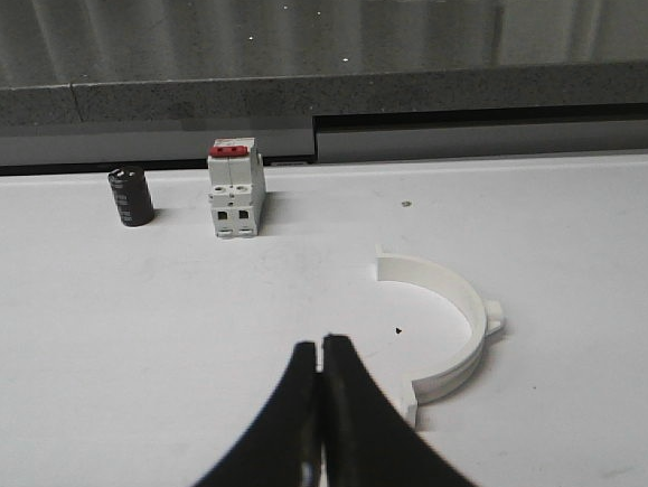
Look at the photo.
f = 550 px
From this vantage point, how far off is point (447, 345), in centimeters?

35.1 centimeters.

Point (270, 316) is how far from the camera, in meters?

0.382 meters.

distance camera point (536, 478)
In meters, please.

0.273 meters.

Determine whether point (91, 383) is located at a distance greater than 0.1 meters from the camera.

Yep.

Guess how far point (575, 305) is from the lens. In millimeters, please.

377 millimeters.

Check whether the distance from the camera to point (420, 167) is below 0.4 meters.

Nope.

